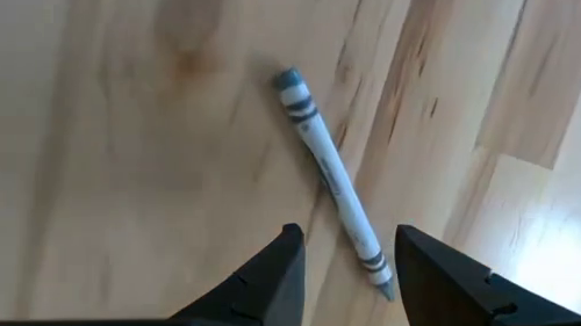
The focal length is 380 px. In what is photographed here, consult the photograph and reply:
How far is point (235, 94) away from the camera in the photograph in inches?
4.67

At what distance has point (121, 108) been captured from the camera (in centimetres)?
11.2

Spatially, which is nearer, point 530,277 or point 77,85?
point 77,85

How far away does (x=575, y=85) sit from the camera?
0.484 ft

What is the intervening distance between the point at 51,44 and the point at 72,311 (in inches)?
3.09

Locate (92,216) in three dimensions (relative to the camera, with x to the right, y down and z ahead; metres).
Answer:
(-0.058, 0.016, 0.115)

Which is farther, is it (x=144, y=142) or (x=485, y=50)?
(x=485, y=50)

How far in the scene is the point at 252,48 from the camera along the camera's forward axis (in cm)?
11.7

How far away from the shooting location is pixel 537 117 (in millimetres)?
146

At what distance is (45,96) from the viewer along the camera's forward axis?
0.354 ft

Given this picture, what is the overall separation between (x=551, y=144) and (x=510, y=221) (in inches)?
1.44

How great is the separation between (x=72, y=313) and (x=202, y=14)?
9.9 cm

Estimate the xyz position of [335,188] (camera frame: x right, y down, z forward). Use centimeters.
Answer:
(1.6, 0.9, 12.9)

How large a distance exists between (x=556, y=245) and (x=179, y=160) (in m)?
0.165

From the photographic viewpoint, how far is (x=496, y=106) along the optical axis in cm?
14.0

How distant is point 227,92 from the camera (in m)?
0.118

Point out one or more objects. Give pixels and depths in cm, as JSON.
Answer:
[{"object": "grey crayon", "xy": [336, 187], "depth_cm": 12.9}]
